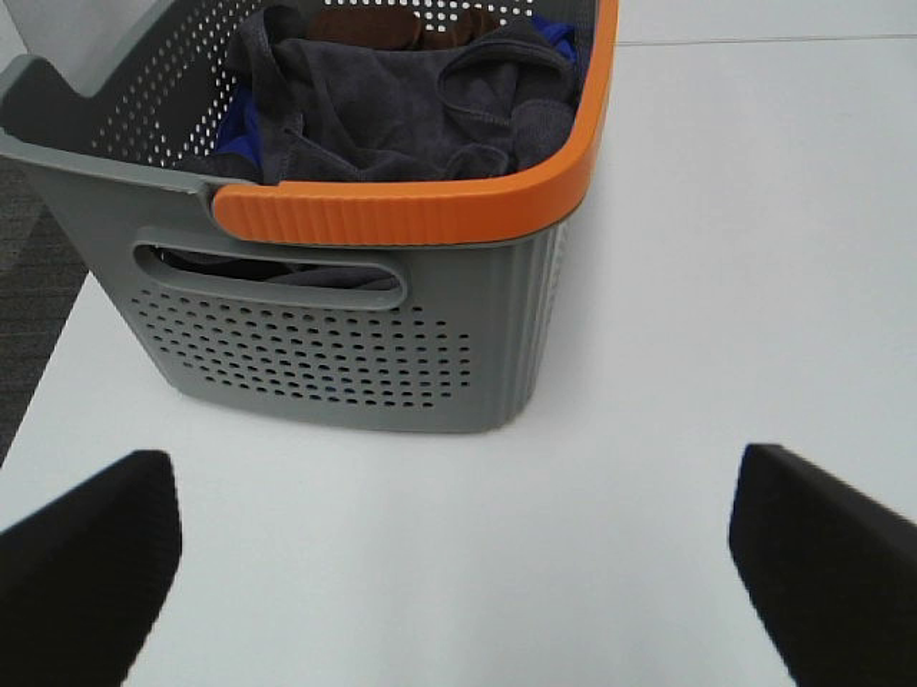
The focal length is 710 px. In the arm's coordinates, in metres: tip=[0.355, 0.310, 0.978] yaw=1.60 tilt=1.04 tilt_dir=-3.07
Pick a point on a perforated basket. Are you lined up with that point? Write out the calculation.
Perforated basket: at (358, 358)
Where the gripper would land, going straight down: below the image
Error right in the image: about -0.055 m
Error up in the image: about 0.150 m
Image right, in the arm's axes = (cos(yaw), sin(yaw)) = (cos(1.60), sin(1.60)) = (-0.029, 1.000)
Image up, in the arm's axes = (-sin(yaw), cos(yaw)) = (-1.000, -0.029)
Move = error right * image right + error up * image up = -0.055 * (-0.029, 1.000) + 0.150 * (-1.000, -0.029) = (-0.148, -0.059) m
New position = tip + move = (0.355, 0.310) + (-0.148, -0.059) = (0.207, 0.251) m
Length of the move = sqrt((-0.148)^2 + (-0.059)^2) = 0.159 m
Lined up (within 0.02 m)? 0.159 >= 0.02, so no
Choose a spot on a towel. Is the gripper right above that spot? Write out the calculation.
Towel: at (387, 115)
Where the gripper would land, going straight down: below the image
Error right in the image: about -0.059 m
Error up in the image: about 0.385 m
Image right, in the arm's axes = (cos(yaw), sin(yaw)) = (cos(1.60), sin(1.60)) = (-0.029, 1.000)
Image up, in the arm's axes = (-sin(yaw), cos(yaw)) = (-1.000, -0.029)
Move = error right * image right + error up * image up = -0.059 * (-0.029, 1.000) + 0.385 * (-1.000, -0.029) = (-0.383, -0.070) m
New position = tip + move = (0.355, 0.310) + (-0.383, -0.070) = (-0.028, 0.240) m
Length of the move = sqrt((-0.383)^2 + (-0.070)^2) = 0.389 m
Lined up (within 0.02 m)? 0.389 >= 0.02, so no
